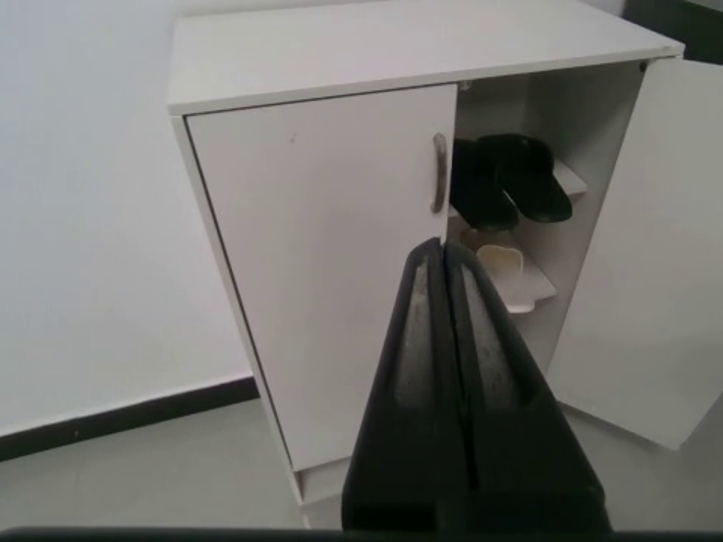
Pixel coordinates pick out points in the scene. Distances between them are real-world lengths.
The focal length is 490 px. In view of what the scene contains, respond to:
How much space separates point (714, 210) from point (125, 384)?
3.235 feet

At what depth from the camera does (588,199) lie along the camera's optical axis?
0.651 m

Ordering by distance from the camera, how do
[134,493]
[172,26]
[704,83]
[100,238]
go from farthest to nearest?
[134,493] > [100,238] > [172,26] > [704,83]

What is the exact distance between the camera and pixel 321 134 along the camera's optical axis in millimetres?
435

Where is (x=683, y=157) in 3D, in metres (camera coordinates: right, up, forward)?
(0.358, 0.127, 0.523)

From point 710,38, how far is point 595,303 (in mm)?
371

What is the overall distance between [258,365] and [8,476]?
71.1 centimetres

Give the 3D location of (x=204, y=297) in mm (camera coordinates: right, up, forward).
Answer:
(-267, -45, 868)

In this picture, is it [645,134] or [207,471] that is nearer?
[645,134]

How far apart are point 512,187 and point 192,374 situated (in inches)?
27.43

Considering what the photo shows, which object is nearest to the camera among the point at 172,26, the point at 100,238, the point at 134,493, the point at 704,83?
the point at 704,83

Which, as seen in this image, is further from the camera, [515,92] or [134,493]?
[134,493]

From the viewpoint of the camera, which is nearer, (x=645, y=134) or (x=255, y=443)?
(x=645, y=134)

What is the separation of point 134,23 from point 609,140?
1.909ft

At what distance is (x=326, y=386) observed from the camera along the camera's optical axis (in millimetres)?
665

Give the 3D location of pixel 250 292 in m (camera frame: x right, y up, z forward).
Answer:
(-0.114, -0.023, 0.523)

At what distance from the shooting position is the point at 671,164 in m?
0.534

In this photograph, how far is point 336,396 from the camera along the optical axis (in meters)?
0.688

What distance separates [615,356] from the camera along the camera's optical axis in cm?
73.0

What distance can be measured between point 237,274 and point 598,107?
0.478 metres

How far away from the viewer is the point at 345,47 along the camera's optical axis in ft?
1.566

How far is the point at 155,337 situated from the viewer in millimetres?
902

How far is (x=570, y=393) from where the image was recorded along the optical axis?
831mm
